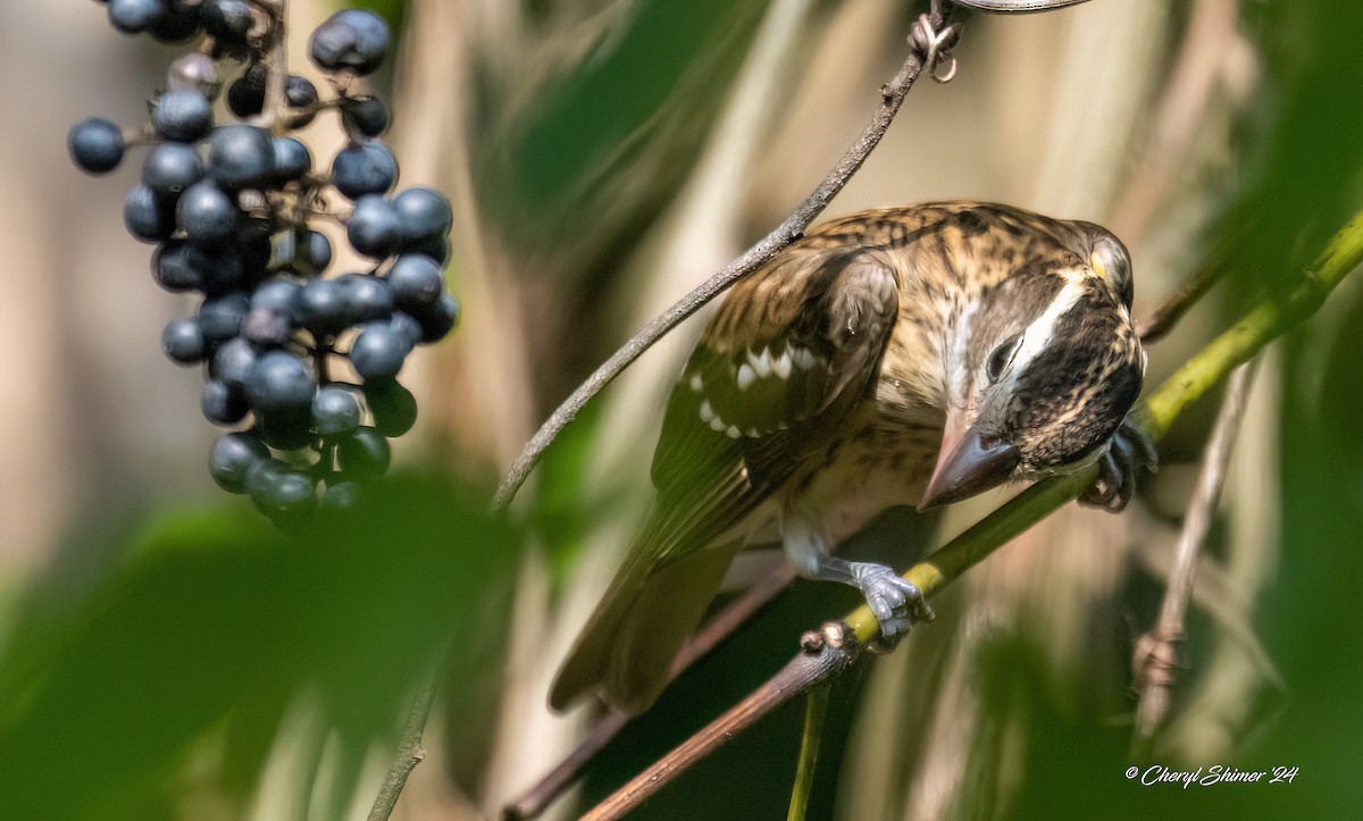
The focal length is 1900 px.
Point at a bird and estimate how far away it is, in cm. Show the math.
Pixel: (872, 413)
Opposite edges: (550, 696), (1122, 245)
Size in the image = sqrt((1122 - 550)**2 + (696 - 245)**2) = 728 px
True size ~ 14.5 cm
Distance from the camera = focal length * true size / size in the image = 1900 * 14.5 / 728 = 37.8 cm
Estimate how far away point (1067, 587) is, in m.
0.395
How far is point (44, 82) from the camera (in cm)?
39.7
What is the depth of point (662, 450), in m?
0.385
